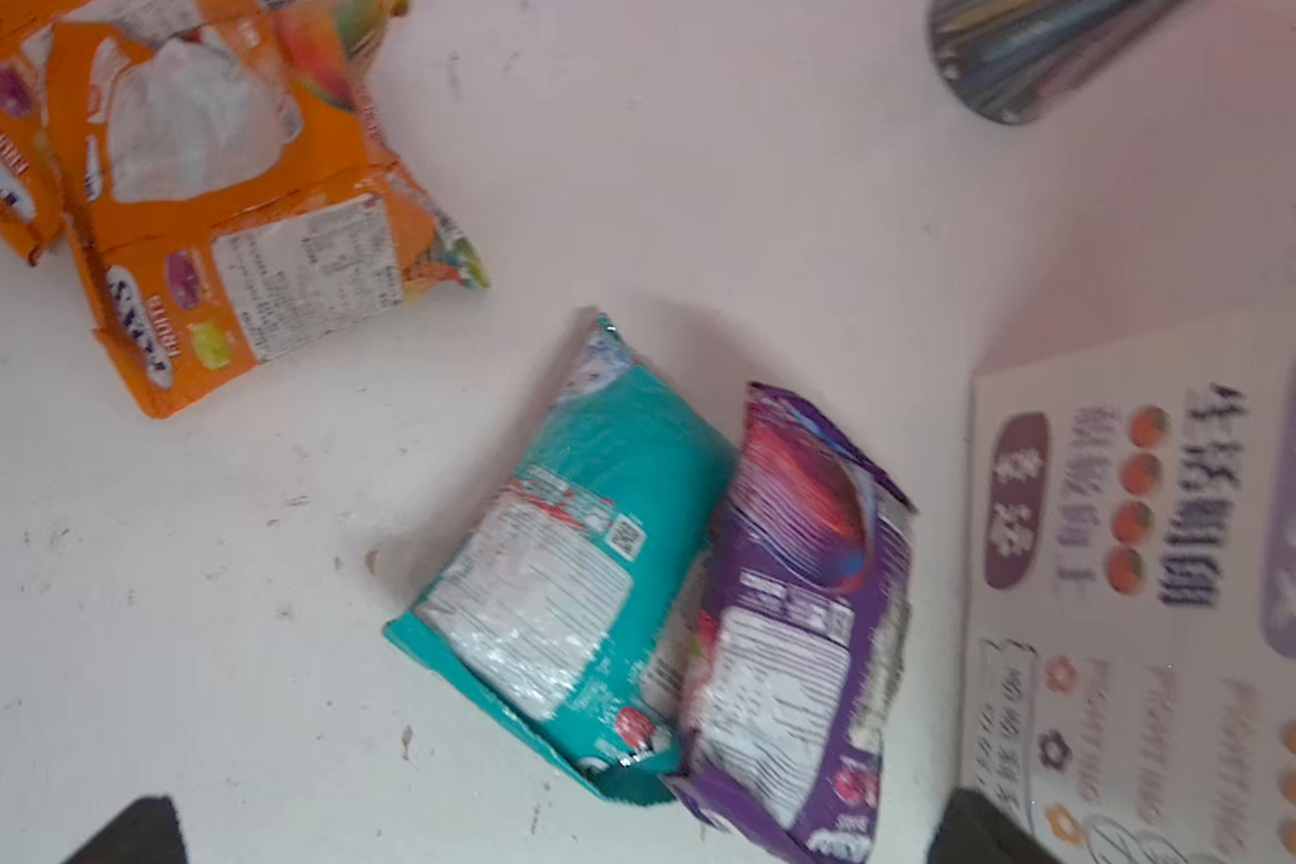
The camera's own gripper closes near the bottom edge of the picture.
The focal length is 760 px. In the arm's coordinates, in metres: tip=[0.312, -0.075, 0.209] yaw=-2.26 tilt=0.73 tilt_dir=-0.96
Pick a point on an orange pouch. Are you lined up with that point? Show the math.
Orange pouch: pixel (246, 211)
Where the gripper would land if it went straight down: (407, 691)
Offset right in the image ≈ -0.064 m
Offset up in the image ≈ 0.150 m
Image right, in the arm's axes = (cos(yaw), sin(yaw)) = (cos(-2.26), sin(-2.26)) = (-0.636, -0.772)
Image up, in the arm's axes = (-sin(yaw), cos(yaw)) = (0.772, -0.636)
Move = offset right * image right + offset up * image up = -0.064 * (-0.636, -0.772) + 0.150 * (0.772, -0.636) = (0.157, -0.046) m
Target = tip + move = (0.312, -0.075) + (0.157, -0.046) = (0.469, -0.121) m
Length of the move = sqrt(0.157^2 + (-0.046)^2) = 0.164 m
Lined up (within 0.02 m)? 0.164 >= 0.02, so no
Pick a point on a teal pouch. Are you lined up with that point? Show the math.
Teal pouch: pixel (538, 618)
Where the gripper would land if it went straight down: (407, 691)
Offset right in the image ≈ 0.041 m
Offset up in the image ≈ 0.024 m
Image right, in the arm's axes = (cos(yaw), sin(yaw)) = (cos(-2.26), sin(-2.26)) = (-0.636, -0.772)
Image up, in the arm's axes = (-sin(yaw), cos(yaw)) = (0.772, -0.636)
Move = offset right * image right + offset up * image up = 0.041 * (-0.636, -0.772) + 0.024 * (0.772, -0.636) = (-0.008, -0.047) m
Target = tip + move = (0.312, -0.075) + (-0.008, -0.047) = (0.304, -0.122) m
Length of the move = sqrt((-0.008)^2 + (-0.047)^2) = 0.048 m
Lined up (within 0.02 m)? 0.048 >= 0.02, so no
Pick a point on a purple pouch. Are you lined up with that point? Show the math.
Purple pouch: pixel (793, 674)
Where the gripper would land if it went straight down: (407, 691)
Offset right in the image ≈ 0.122 m
Offset up in the image ≈ 0.007 m
Image right, in the arm's axes = (cos(yaw), sin(yaw)) = (cos(-2.26), sin(-2.26)) = (-0.636, -0.772)
Image up, in the arm's axes = (-sin(yaw), cos(yaw)) = (0.772, -0.636)
Move = offset right * image right + offset up * image up = 0.122 * (-0.636, -0.772) + 0.007 * (0.772, -0.636) = (-0.072, -0.099) m
Target = tip + move = (0.312, -0.075) + (-0.072, -0.099) = (0.240, -0.174) m
Length of the move = sqrt((-0.072)^2 + (-0.099)^2) = 0.122 m
Lined up (within 0.02 m)? 0.122 >= 0.02, so no
